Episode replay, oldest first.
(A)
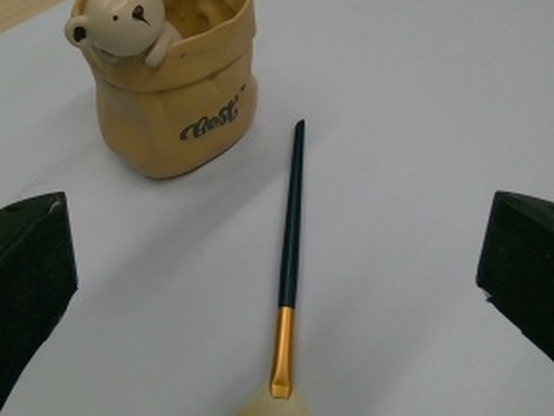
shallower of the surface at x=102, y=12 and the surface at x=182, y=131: the surface at x=102, y=12
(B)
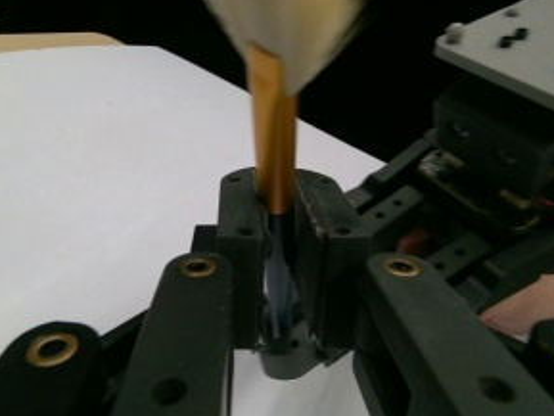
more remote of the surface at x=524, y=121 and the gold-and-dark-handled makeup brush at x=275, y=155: the surface at x=524, y=121
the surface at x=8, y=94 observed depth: 31 cm
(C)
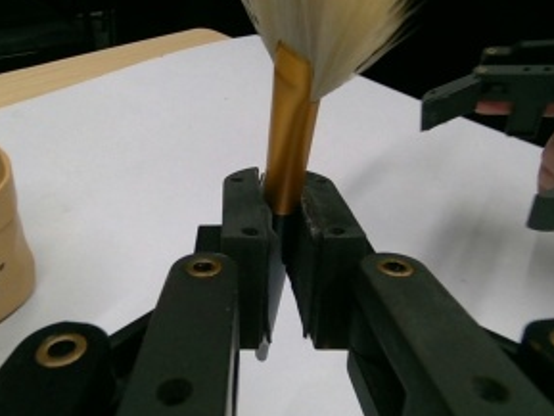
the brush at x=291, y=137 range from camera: 9 cm
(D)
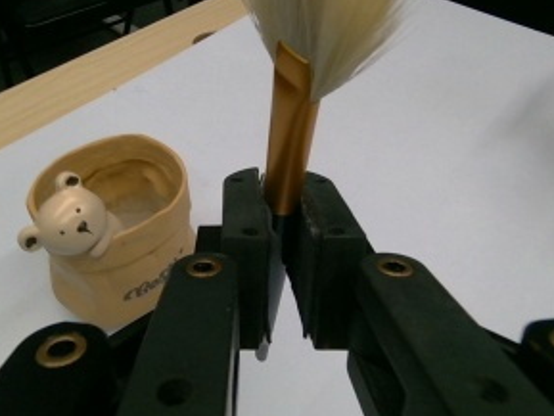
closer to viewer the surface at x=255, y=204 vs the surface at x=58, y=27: the surface at x=255, y=204
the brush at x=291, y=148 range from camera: 9 cm
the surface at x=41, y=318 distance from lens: 23 cm
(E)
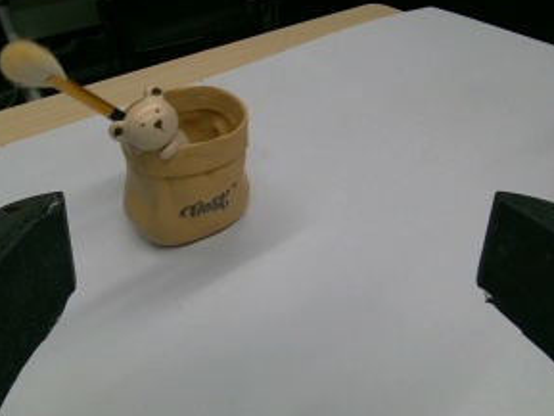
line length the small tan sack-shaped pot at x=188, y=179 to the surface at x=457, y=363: 18 cm
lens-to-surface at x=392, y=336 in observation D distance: 6 cm
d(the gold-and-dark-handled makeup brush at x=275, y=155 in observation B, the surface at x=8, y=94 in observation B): 32 cm
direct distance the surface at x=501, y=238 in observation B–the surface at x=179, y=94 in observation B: 36 cm
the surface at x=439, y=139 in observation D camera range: 36 cm
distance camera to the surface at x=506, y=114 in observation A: 25 cm
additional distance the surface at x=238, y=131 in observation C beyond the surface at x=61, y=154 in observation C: 8 cm
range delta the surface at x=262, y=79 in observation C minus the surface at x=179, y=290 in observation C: 42 cm
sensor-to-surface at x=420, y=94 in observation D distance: 40 cm
